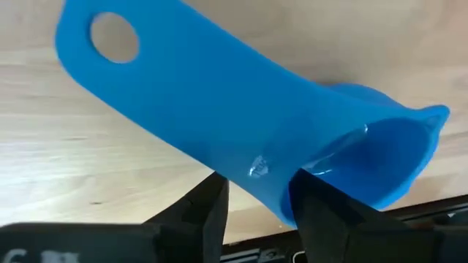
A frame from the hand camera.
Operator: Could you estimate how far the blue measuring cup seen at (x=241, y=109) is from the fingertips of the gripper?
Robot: The blue measuring cup seen at (x=241, y=109) is located 2.1 in from the end effector's fingertips.
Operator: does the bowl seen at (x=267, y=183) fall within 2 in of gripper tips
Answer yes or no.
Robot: yes
